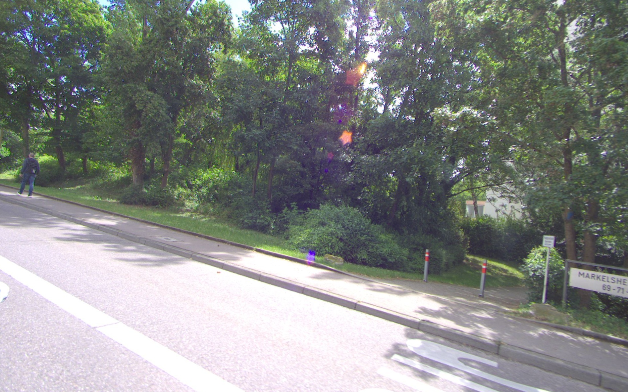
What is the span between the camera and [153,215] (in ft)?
44.3

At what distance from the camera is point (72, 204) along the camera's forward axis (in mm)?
14038

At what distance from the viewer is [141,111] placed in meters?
17.2

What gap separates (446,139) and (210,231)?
8229 millimetres

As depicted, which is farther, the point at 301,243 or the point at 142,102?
the point at 142,102

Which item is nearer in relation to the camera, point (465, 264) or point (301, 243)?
point (301, 243)

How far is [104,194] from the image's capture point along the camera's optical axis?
824 inches

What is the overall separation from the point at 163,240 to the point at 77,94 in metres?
21.1

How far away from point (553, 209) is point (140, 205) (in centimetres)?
1723

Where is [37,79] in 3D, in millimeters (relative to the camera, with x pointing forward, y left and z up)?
(20867, 17391, 7032)

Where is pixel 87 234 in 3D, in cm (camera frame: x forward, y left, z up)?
(858, 594, -96)

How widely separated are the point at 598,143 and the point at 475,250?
20622 mm

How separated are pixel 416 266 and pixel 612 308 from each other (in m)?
5.76

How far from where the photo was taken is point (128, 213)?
501 inches

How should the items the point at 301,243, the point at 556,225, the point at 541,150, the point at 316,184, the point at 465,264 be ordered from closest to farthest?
the point at 541,150
the point at 301,243
the point at 316,184
the point at 465,264
the point at 556,225

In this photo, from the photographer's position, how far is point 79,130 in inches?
979

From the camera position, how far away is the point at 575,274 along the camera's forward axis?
20.7 feet

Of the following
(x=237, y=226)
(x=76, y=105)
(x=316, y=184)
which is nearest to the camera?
(x=237, y=226)

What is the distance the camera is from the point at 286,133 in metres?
15.4

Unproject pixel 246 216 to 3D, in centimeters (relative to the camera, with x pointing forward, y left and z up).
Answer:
(1564, 320, -94)

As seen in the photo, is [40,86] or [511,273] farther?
[40,86]

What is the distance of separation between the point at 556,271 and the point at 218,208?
15.0 metres

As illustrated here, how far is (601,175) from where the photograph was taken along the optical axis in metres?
5.30
